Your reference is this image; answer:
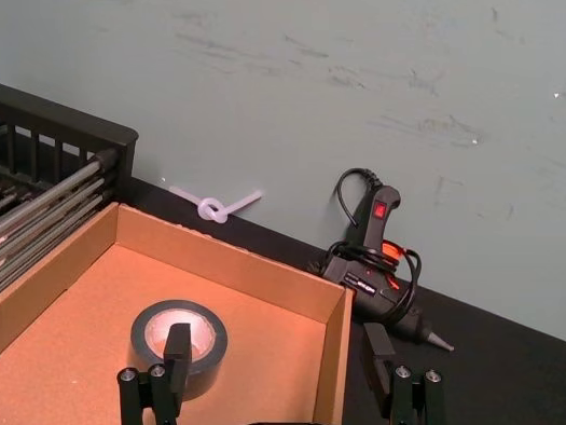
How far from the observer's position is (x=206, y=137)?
412 mm

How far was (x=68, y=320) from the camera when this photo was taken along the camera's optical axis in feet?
0.905

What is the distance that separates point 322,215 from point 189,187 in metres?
0.143

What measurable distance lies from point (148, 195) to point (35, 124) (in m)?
0.130

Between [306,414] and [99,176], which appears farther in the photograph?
[99,176]

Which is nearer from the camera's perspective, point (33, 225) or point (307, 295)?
point (33, 225)

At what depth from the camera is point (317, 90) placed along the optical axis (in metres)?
0.364

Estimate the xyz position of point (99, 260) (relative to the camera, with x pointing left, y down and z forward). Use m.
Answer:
(0.146, 0.038, 0.332)

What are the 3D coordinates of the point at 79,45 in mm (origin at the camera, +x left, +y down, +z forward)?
(201, -164, 405)

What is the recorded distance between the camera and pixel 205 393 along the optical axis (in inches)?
10.27

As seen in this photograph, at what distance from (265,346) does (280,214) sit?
0.155 metres

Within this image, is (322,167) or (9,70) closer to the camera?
(322,167)

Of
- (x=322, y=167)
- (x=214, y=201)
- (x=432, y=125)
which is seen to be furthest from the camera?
(x=214, y=201)

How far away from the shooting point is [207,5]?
356 mm

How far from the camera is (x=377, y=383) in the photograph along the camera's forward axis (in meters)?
0.161

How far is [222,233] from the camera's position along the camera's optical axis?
1.346 feet

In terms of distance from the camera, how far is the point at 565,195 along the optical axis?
35.0 centimetres

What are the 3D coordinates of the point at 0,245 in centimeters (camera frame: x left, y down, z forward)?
(15.8, 1.8, 22.9)

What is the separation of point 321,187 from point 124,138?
7.12 inches

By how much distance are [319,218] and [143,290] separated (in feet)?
0.595

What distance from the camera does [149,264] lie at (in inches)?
13.52

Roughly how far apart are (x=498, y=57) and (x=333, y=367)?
252 mm

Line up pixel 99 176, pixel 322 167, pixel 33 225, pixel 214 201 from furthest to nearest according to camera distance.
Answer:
pixel 214 201
pixel 322 167
pixel 99 176
pixel 33 225
